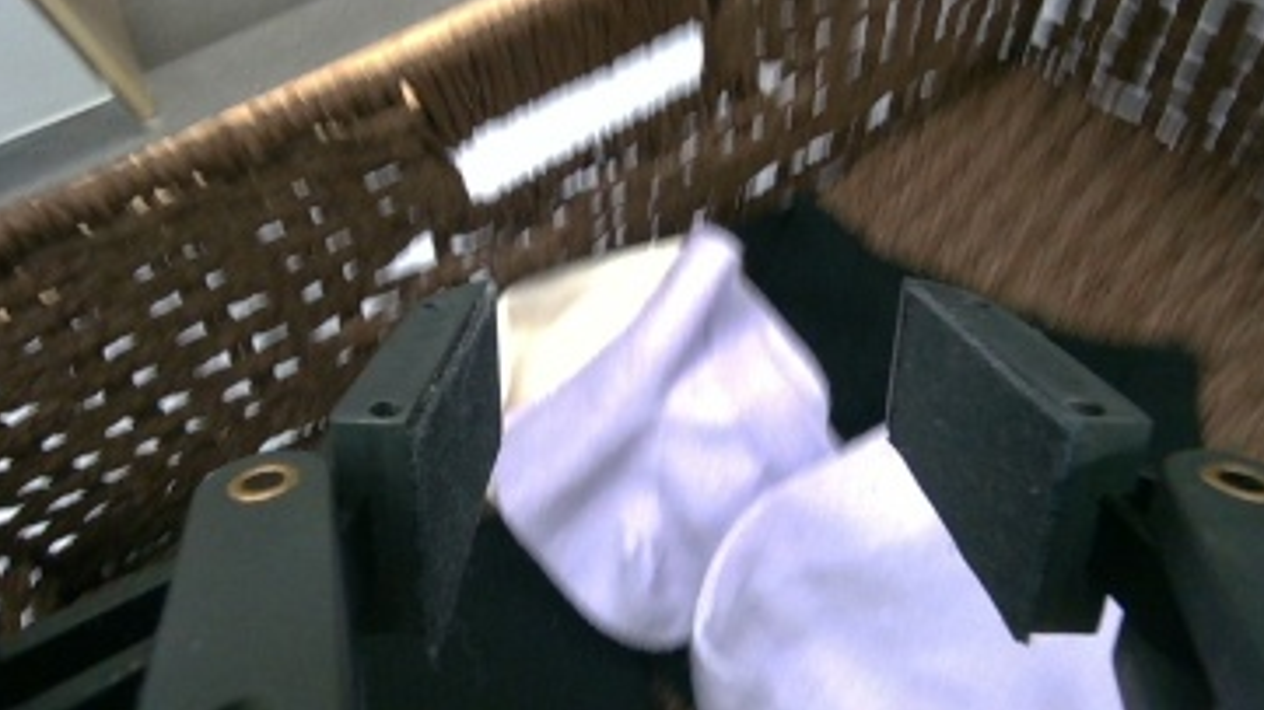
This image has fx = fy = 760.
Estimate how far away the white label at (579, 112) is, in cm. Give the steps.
True size ≈ 7.4 cm
Edges: (463, 175), (700, 48)
Size in pixels = √((700 - 463)² + (175 - 48)²) = 269 px
Depth = focal length × true size / size in pixels = 760 × 7.4 / 269 = 20.9 cm
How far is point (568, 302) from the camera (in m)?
0.227
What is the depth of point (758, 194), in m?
0.259
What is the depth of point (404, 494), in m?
0.069
